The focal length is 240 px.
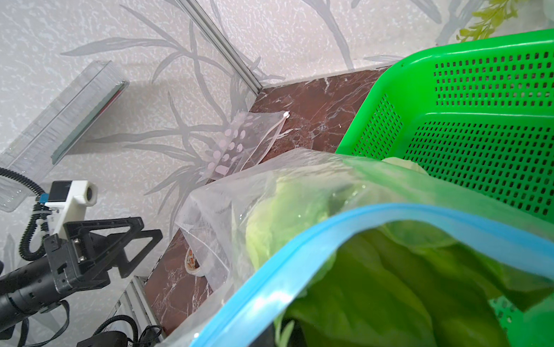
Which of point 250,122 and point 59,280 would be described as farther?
point 250,122

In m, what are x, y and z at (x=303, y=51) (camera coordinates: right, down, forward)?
(0.074, -0.321, 0.681)

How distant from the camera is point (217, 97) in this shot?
0.836 metres

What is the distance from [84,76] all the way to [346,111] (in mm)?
646

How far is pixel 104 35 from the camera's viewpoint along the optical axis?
2.004 ft

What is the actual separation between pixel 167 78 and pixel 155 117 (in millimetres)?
119

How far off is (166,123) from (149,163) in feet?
0.412

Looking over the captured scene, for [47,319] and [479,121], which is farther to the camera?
[47,319]

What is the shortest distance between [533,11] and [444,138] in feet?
0.532

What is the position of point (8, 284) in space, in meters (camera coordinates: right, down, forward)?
(-0.314, 0.121, 0.275)

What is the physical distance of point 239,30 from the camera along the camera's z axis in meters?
0.731

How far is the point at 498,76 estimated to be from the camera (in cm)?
31.4

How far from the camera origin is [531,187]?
28.1 centimetres

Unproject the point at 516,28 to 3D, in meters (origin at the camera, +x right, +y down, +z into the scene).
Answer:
(0.306, -0.173, 0.309)

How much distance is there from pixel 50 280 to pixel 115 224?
0.297 feet

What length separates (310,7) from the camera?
1.837 feet

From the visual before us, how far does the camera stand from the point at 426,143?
1.266 ft

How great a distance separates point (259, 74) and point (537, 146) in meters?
0.748

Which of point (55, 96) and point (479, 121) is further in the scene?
point (55, 96)

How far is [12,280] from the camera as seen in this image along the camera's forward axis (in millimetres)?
278

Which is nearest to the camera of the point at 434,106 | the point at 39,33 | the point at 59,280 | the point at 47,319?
the point at 59,280

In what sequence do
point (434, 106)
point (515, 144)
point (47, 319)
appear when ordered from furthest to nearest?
point (47, 319), point (434, 106), point (515, 144)

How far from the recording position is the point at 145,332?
21.47 inches
